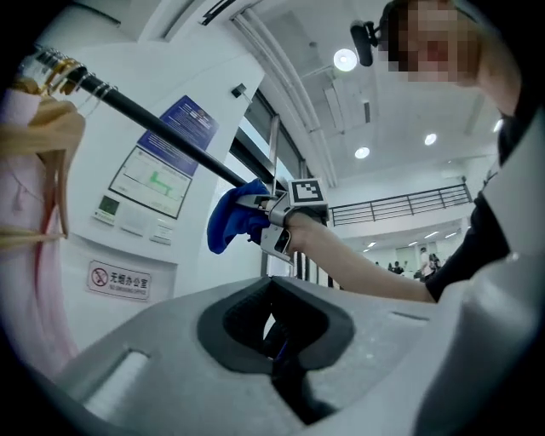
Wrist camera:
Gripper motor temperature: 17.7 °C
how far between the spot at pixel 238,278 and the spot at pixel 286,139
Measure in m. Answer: The distance is about 3.39 metres.
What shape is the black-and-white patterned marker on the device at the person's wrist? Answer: Square
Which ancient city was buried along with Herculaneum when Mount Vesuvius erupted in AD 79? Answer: Pompeii
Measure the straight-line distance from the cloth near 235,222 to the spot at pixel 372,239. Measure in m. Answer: Looks like 5.57 metres.
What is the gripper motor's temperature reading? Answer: The gripper motor temperature is 17.7 °C.
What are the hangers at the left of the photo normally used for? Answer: Hanging up clothes
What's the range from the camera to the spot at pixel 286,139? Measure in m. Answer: 3.13 metres from the camera.
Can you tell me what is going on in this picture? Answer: A person with a device on their hand reaches toward a dark rail in a bright, white-walled indoor space, with hangers and pink fabric hanging at the left.
